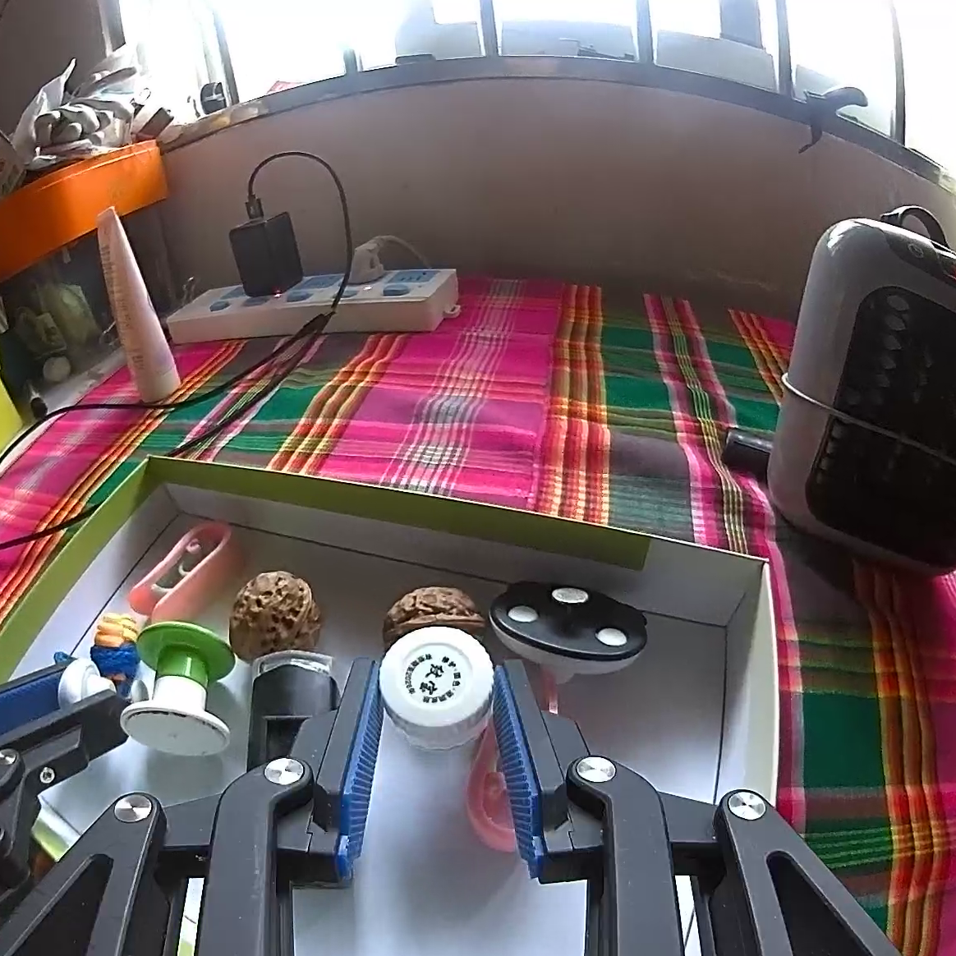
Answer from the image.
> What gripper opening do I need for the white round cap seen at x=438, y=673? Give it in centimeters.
2.5
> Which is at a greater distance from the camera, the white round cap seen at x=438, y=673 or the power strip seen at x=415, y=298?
power strip
